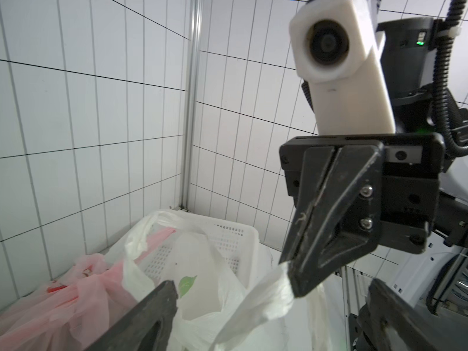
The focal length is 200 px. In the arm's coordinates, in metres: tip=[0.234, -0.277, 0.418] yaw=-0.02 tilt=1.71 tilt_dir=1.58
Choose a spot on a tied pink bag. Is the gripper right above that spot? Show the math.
Tied pink bag: pixel (50, 303)
Spot straight below the gripper: (263, 287)
Offset right in the picture ≈ -0.243 m
Offset up in the picture ≈ 0.116 m, ignoring height (the point only appears below the landing spot because of the viewpoint)
Picture right, in the arm's axes = (cos(yaw), sin(yaw)) = (cos(-0.02), sin(-0.02)) = (1.000, -0.020)
Picture up, in the arm's axes = (-sin(yaw), cos(yaw)) = (0.020, 1.000)
Move = offset right · picture right + offset up · picture up = -0.243 · (1.000, -0.020) + 0.116 · (0.020, 1.000) = (-0.241, 0.121) m
Goal = tip + move = (0.234, -0.277) + (-0.241, 0.121) = (-0.007, -0.156) m
Distance to move = √((-0.241)² + 0.121²) = 0.270 m
Lined up (within 0.02 m)? 0.270 ≥ 0.02, so no
